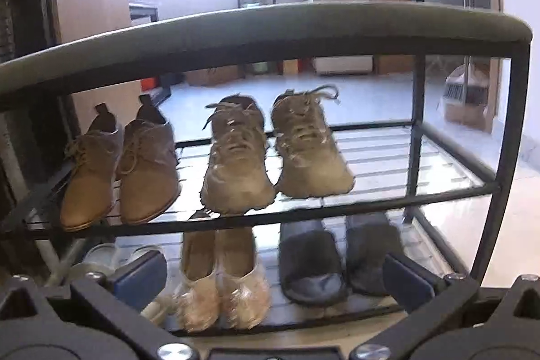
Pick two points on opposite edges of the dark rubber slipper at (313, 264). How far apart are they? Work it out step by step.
Real span ≈ 11.1 cm
Opposite edges: (279, 268), (341, 261)
Apparent span = sqrt((341 - 279)^2 + (268 - 261)^2) = 62 px
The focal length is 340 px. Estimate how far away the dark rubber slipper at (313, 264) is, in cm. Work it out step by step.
Depth = focal length * real span / apparent span = 340 * 11.1 / 62 = 60.9 cm
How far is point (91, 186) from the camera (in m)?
0.418
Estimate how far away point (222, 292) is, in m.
0.516
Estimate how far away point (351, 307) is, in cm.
52.0
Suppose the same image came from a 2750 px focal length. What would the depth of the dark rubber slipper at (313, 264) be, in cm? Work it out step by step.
Depth = focal length * real span / apparent span = 2750 * 11.1 / 62 = 492.3 cm
